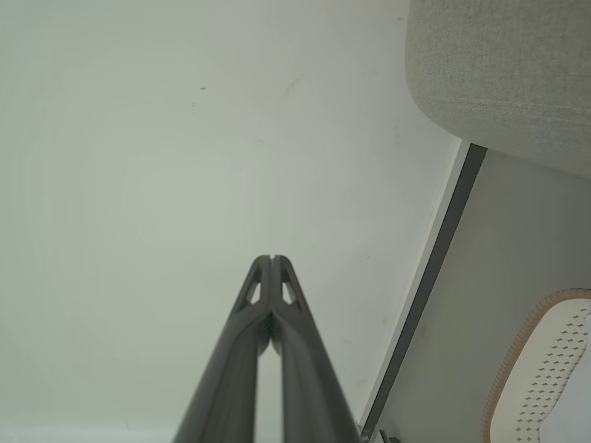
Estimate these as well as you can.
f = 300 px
As for the spot at (x=256, y=53) and the spot at (x=122, y=294), the farther away is the spot at (x=122, y=294).
The spot at (x=76, y=211) and the spot at (x=256, y=53) sit about 0.497 metres from each other.
From the spot at (x=455, y=61) to the spot at (x=122, y=294) it is 0.783 metres.
Weighing the spot at (x=455, y=61) against the spot at (x=76, y=211) for camera distance, the nearer is the spot at (x=455, y=61).
The distance separating the spot at (x=370, y=149) and the spot at (x=167, y=66) is roughly 0.422 metres.
The spot at (x=136, y=316) appears at a camera distance of 0.734 metres.
From the camera's viewpoint, the farther of the spot at (x=370, y=149) and the spot at (x=167, y=66) is the spot at (x=370, y=149).
